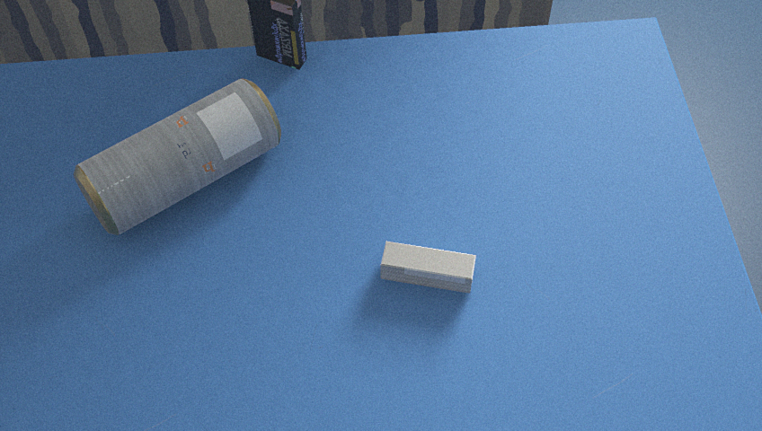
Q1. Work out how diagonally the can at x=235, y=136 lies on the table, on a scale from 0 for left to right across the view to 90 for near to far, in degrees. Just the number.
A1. 36

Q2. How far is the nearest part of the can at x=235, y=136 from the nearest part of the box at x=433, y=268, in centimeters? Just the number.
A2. 10.9

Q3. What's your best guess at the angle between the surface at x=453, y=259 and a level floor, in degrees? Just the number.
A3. 0

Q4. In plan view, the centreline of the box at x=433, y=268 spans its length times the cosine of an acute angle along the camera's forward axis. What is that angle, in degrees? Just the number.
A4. 78

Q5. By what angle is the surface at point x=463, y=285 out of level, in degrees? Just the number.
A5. 90

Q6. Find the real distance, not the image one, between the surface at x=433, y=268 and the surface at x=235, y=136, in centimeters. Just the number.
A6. 16.0

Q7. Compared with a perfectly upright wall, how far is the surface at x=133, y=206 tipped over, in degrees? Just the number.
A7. 19

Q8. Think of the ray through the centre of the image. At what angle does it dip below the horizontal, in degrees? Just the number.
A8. 56

